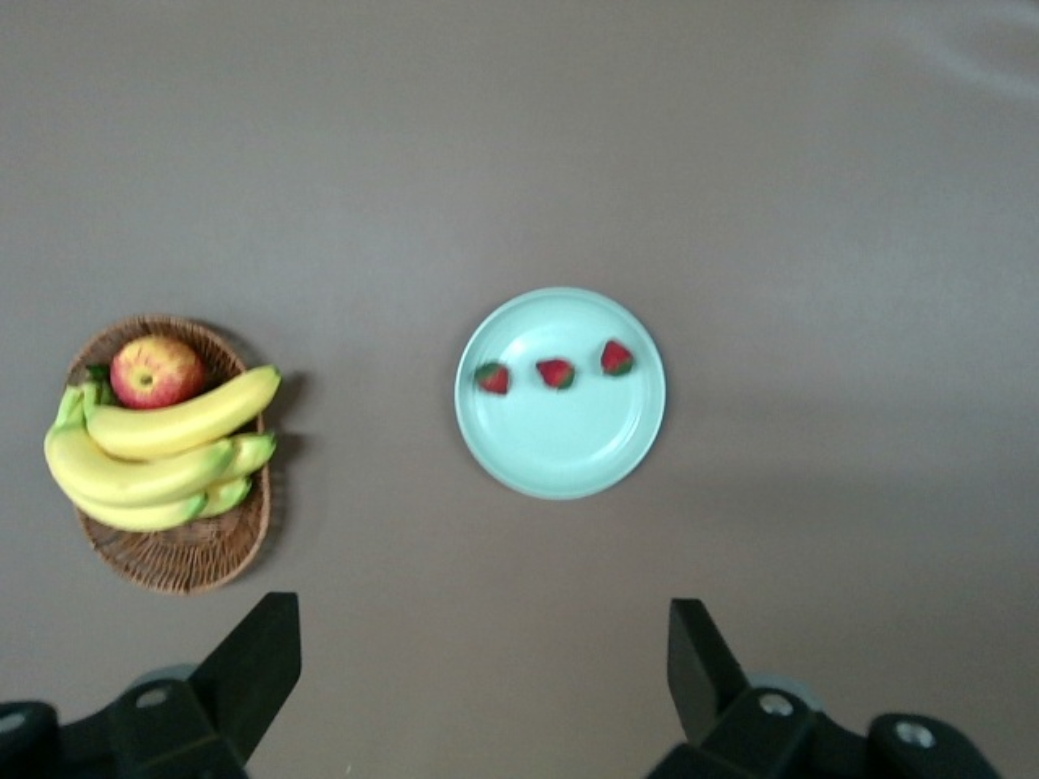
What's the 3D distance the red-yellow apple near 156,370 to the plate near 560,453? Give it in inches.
approx. 15.0 inches

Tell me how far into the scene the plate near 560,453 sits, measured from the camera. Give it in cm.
approx. 62.3 centimetres

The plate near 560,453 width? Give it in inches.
approx. 7.9 inches

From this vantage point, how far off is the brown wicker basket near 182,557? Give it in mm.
approx. 648 millimetres

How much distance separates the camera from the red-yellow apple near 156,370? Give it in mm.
approx. 567 millimetres

